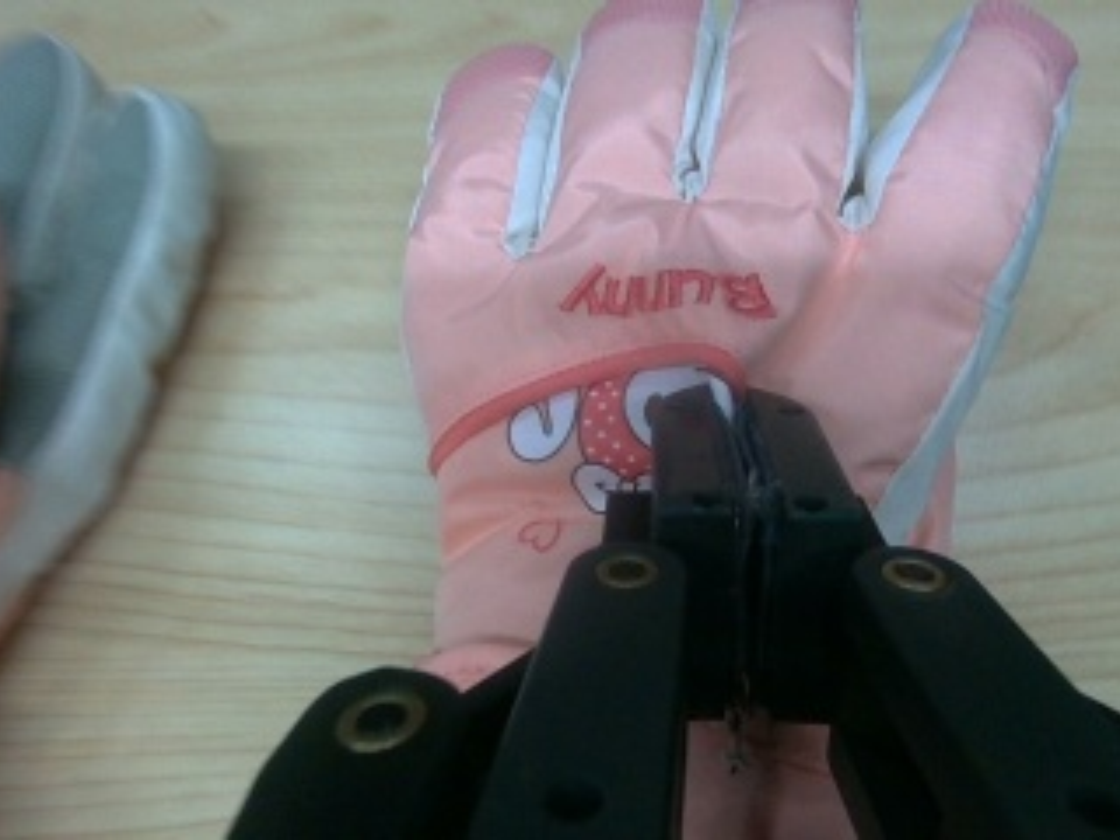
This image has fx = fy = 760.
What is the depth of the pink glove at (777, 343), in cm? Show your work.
Physical size ~ 10.3 cm
Edges: (407, 343), (995, 343)
Size in the image = 995 - 407 = 588 px
Depth = focal length * physical size / size in the image = 760 * 10.3 / 588 = 13.3 cm
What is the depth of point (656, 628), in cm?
6.5
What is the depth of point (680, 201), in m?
0.14
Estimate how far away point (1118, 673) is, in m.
0.15
